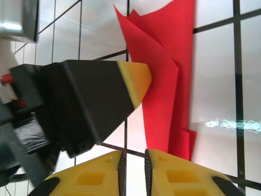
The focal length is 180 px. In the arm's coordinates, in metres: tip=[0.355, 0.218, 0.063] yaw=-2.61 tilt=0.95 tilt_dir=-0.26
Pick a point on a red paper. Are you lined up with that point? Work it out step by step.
Red paper: at (166, 74)
Where the gripper would land if lowered straight down: (183, 147)
Error right in the picture: about -0.008 m
Error up in the picture: about 0.057 m
Picture right, in the arm's axes = (cos(yaw), sin(yaw)) = (cos(-2.61), sin(-2.61)) = (-0.862, -0.507)
Picture up, in the arm's axes = (-sin(yaw), cos(yaw)) = (0.507, -0.862)
Move = error right * picture right + error up * picture up = -0.008 * (-0.862, -0.507) + 0.057 * (0.507, -0.862) = (0.036, -0.045) m
New position = tip + move = (0.355, 0.218) + (0.036, -0.045) = (0.391, 0.173) m
Length of the move = sqrt(0.036^2 + (-0.045)^2) = 0.058 m
Lined up (within 0.02 m)? 0.058 >= 0.02, so no
